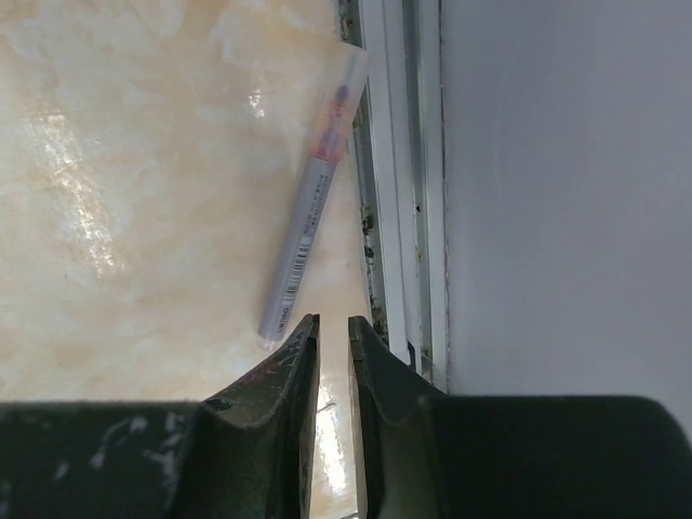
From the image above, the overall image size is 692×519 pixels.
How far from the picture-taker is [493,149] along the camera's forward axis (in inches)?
6.51

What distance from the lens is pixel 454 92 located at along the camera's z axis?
0.175m

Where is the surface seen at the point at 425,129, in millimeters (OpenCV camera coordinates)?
(36, -61, 192)

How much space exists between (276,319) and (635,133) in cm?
14.0

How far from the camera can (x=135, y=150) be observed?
0.142m

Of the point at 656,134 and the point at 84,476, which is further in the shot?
the point at 656,134

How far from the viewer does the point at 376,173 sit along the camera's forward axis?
174 mm

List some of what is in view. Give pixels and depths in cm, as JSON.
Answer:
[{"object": "metal rail", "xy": [389, 216], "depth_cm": 18.5}]

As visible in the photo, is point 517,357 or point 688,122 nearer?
point 688,122

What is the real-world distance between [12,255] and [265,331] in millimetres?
94

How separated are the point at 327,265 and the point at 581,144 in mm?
102

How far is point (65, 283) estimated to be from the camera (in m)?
0.152

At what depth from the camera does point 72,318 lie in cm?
15.7

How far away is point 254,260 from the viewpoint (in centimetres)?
16.9

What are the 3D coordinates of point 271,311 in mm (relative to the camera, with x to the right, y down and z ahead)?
(-31, 21, 180)

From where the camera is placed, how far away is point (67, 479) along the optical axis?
0.099ft

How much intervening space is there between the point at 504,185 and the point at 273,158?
9.0 centimetres

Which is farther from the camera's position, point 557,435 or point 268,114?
point 268,114
